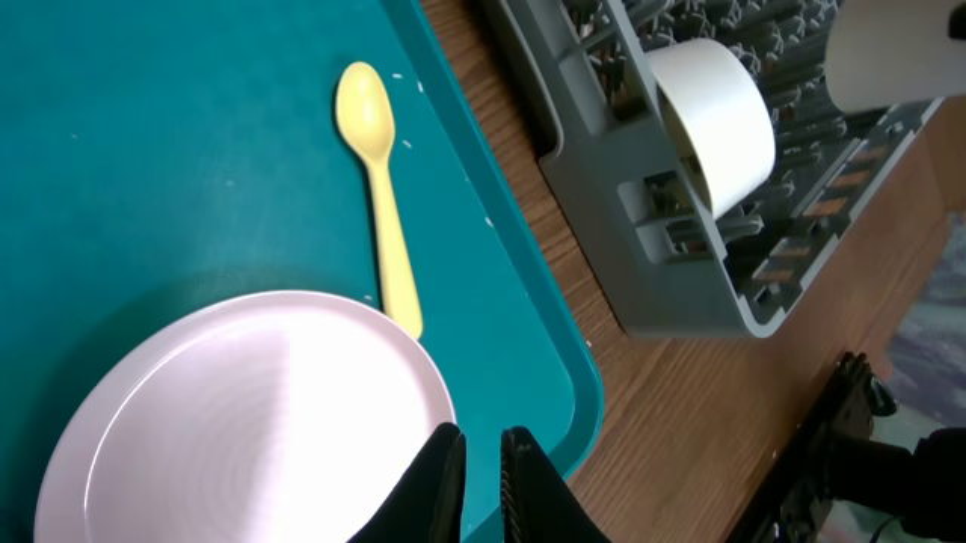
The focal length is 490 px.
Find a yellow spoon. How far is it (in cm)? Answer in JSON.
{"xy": [364, 110], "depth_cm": 27.2}
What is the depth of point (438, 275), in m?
0.305
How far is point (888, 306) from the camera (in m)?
0.637
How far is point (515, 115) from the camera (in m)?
0.343
